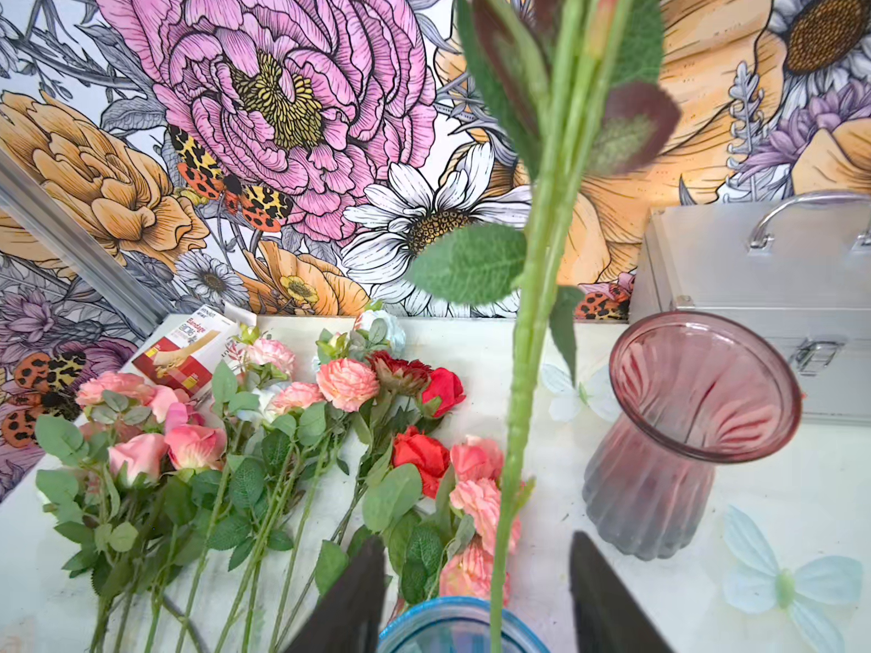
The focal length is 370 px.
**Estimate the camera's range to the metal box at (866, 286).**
31.0 cm

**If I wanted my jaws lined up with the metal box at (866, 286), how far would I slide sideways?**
Right: 32.7 cm

